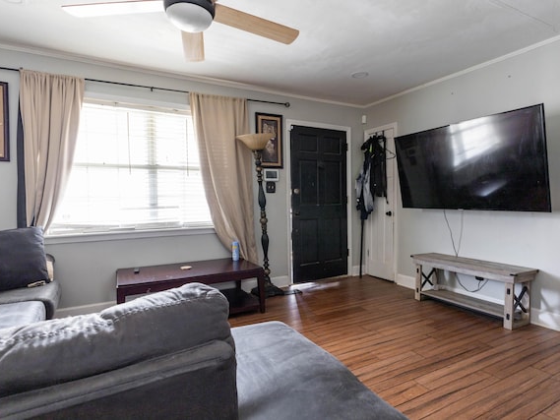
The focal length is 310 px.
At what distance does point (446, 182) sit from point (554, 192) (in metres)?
0.85

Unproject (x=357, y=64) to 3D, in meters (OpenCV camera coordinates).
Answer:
(0.80, -1.49, 3.17)

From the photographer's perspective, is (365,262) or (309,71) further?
(365,262)

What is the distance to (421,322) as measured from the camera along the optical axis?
2891mm

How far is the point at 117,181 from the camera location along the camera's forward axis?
10.5ft

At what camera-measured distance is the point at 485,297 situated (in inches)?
125

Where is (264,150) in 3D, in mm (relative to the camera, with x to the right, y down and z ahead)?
(-194, -749, 3880)

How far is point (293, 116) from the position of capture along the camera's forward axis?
411 cm

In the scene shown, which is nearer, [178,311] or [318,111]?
[178,311]

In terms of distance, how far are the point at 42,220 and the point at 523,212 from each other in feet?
14.5

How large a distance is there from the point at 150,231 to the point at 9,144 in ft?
4.59

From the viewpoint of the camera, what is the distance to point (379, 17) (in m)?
2.33

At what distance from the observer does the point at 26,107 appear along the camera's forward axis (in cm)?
277

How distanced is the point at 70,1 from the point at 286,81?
6.93 feet

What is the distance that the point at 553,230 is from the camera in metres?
2.67

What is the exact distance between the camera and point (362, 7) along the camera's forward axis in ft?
7.24

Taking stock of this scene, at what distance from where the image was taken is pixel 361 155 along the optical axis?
15.2 feet

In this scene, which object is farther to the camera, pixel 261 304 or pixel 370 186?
pixel 370 186

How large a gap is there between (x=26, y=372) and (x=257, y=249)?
327 cm

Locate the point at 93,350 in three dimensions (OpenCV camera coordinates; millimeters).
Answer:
(-402, 303, 675)

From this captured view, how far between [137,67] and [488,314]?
425 centimetres

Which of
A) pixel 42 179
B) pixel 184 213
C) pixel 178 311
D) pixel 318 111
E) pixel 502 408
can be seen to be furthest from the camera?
pixel 318 111

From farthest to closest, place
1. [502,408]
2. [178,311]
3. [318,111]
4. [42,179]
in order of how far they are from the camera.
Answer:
[318,111]
[42,179]
[502,408]
[178,311]
